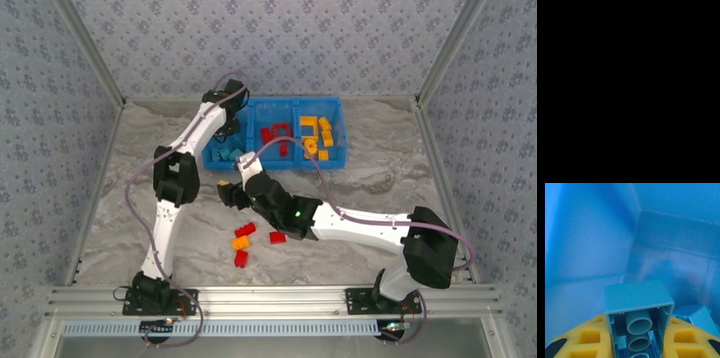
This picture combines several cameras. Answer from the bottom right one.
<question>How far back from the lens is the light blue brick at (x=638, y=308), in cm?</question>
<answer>5.9 cm.</answer>
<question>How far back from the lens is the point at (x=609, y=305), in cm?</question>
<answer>6.0 cm.</answer>
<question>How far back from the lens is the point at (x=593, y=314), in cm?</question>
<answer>11.9 cm.</answer>
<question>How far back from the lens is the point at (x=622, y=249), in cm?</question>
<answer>13.8 cm.</answer>
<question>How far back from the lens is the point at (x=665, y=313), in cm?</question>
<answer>6.5 cm.</answer>
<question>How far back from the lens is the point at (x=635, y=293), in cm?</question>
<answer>6.6 cm.</answer>
